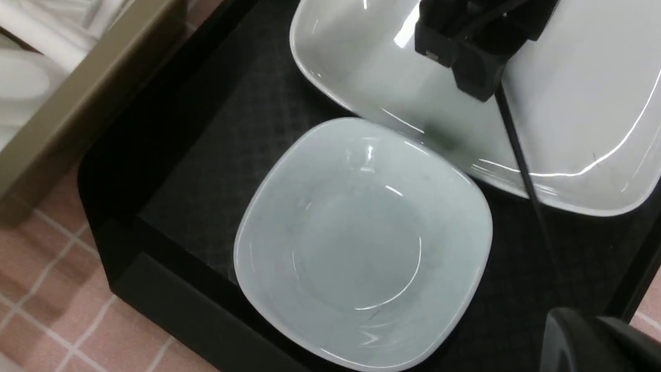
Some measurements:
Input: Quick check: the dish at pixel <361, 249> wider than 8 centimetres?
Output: Yes.
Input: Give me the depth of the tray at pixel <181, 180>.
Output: Depth: 33.2 centimetres.
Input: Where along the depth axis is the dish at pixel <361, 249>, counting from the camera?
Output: It's roughly 32.5 centimetres from the lens.
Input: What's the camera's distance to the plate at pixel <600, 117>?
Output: That's 35.6 centimetres.
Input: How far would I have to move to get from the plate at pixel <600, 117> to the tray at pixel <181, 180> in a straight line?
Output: Approximately 26.0 centimetres.
